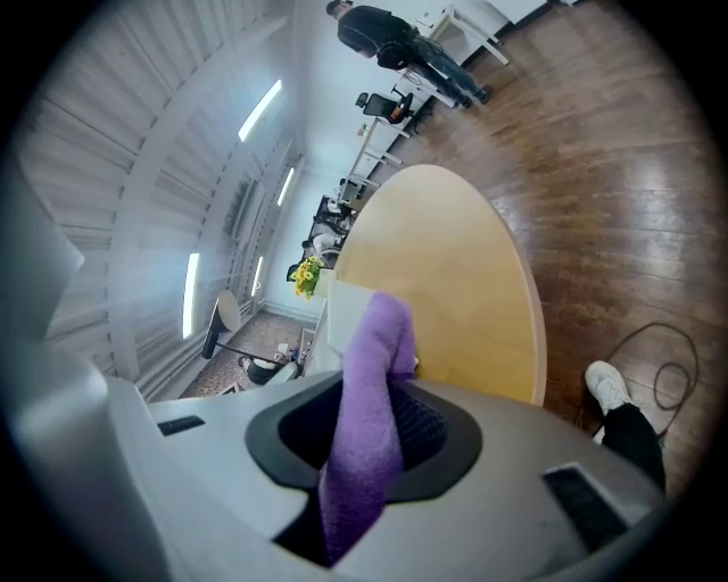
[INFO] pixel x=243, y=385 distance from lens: 254 cm
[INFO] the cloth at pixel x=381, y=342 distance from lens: 10 cm
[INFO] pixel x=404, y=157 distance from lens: 252 cm
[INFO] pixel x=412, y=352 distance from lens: 11 cm
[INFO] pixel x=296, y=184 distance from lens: 448 cm
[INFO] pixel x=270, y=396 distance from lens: 7 cm
